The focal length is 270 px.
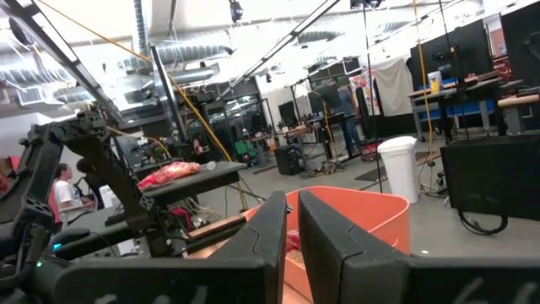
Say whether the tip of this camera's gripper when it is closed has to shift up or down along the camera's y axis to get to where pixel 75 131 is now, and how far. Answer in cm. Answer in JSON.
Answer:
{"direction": "up", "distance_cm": 5.9}

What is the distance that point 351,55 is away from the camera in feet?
17.362

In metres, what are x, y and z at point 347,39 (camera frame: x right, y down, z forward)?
(1.523, -2.195, 5.257)

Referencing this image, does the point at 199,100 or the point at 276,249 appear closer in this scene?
the point at 276,249

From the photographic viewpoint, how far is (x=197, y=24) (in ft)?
14.165

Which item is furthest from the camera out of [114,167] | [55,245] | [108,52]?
[108,52]

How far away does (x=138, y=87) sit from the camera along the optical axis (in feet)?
16.432

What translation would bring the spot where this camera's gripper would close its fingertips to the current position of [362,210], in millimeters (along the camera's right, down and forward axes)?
(154, 82, 367)

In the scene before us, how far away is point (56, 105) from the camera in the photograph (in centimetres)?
450.7

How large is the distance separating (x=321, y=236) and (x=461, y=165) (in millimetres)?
2387

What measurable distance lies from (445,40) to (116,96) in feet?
16.220

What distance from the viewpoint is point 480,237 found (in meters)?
1.730

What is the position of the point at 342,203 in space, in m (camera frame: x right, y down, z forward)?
(0.140, 0.095, 0.520)

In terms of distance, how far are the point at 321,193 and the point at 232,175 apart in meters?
0.614

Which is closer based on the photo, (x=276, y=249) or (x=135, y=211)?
(x=276, y=249)

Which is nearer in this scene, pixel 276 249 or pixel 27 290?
pixel 276 249

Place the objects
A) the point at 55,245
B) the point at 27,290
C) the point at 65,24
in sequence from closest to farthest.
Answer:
the point at 27,290 < the point at 55,245 < the point at 65,24

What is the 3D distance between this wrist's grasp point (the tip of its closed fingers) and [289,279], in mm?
381

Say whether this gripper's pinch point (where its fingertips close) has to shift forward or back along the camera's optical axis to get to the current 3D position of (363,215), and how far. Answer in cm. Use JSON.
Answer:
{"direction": "forward", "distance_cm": 36.6}

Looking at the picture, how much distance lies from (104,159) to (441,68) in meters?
2.569

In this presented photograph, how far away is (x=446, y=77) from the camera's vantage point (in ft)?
7.482

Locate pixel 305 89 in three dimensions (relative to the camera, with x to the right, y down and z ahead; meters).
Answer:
(0.707, -1.215, 5.267)

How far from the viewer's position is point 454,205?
209.8 centimetres

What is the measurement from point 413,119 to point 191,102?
3.321 m

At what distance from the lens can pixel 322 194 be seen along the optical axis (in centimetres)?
56.7

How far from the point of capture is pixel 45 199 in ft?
1.377

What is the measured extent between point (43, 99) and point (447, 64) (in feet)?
18.240
